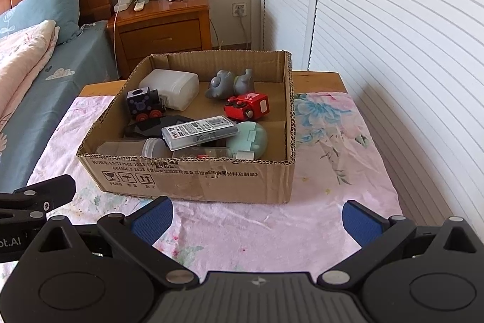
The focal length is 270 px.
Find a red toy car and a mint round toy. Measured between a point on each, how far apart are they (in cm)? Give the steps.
Red toy car: at (248, 107), depth ≈ 35.6 cm
Mint round toy: at (255, 141), depth ≈ 32.0 cm
Offset across the image ≈ 4.6 cm
Depth offset = 35.6 - 32.0 = 3.6 cm
Straight-line distance = √(offset across the image² + depth offset²) = √(4.6² + 3.6²) = 5.8 cm
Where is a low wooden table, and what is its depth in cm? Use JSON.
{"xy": [317, 81], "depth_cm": 48.7}
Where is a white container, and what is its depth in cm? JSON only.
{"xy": [172, 88], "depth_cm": 37.4}
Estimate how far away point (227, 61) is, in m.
0.43
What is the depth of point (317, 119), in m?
0.40
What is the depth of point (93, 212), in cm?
28.6
